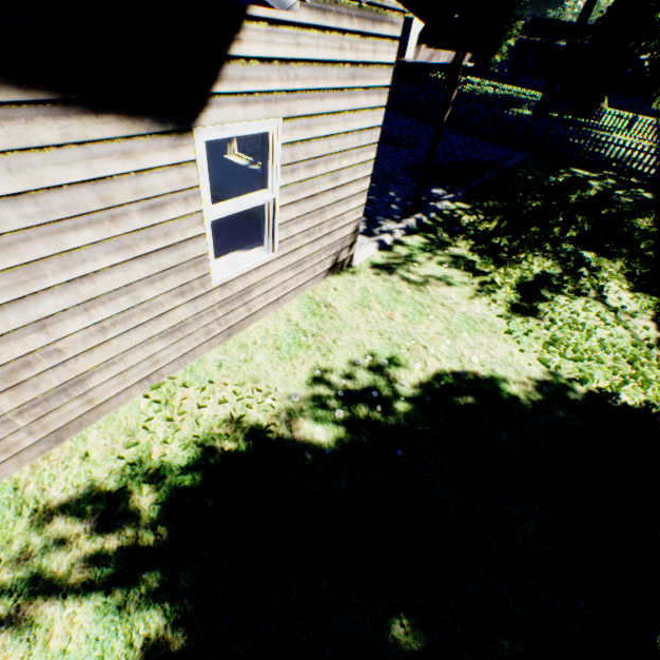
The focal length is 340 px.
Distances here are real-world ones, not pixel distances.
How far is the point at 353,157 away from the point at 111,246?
3.40 m

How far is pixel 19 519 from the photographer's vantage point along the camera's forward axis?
2.82 meters

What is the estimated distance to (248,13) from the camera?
2.64 meters

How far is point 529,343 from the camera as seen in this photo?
5329 millimetres

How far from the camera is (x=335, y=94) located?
12.6 feet

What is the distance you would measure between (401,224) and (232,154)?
3.97 metres

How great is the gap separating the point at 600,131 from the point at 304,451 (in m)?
31.9

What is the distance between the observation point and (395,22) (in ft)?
13.2

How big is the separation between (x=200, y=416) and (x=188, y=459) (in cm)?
48

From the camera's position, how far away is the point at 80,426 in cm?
336

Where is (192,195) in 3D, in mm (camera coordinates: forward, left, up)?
(3055, 1248, 1216)

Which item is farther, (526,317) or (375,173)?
(375,173)

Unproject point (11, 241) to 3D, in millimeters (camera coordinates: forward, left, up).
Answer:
(2193, 2076, 571)

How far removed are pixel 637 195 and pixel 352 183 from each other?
14.0 metres

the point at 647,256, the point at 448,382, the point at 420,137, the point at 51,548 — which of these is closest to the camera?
the point at 51,548

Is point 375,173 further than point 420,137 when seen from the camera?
No

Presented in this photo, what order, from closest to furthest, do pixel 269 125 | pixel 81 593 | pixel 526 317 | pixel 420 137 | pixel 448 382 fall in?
1. pixel 81 593
2. pixel 269 125
3. pixel 448 382
4. pixel 526 317
5. pixel 420 137

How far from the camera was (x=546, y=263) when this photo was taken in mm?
7592

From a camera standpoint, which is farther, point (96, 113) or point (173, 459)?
point (173, 459)

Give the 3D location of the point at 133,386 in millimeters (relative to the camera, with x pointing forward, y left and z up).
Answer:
(3647, 2126, -612)

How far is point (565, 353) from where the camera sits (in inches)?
208

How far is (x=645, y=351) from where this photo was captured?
5.60 metres

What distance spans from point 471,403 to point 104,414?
4273 millimetres
